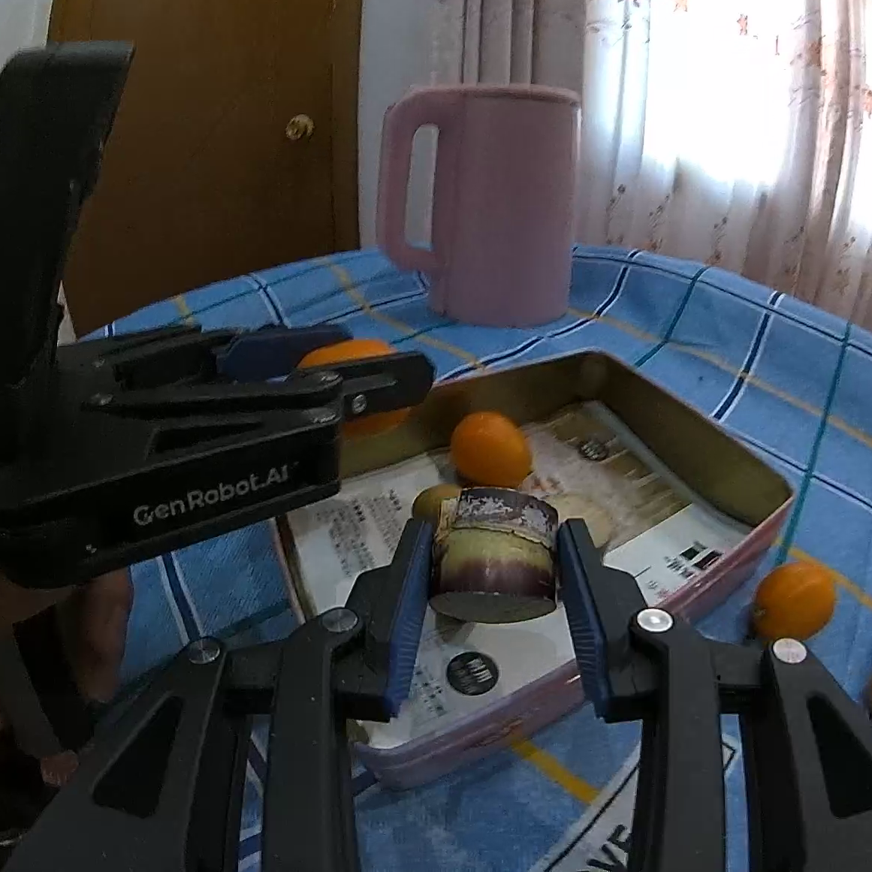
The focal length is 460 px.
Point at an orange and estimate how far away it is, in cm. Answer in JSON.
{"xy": [492, 453], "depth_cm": 21.4}
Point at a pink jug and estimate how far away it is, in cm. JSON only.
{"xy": [500, 256], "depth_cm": 37.9}
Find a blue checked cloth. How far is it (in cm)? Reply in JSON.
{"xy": [796, 378], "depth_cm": 31.9}
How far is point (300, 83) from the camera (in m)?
0.758
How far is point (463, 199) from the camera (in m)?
0.359
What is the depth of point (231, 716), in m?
0.056
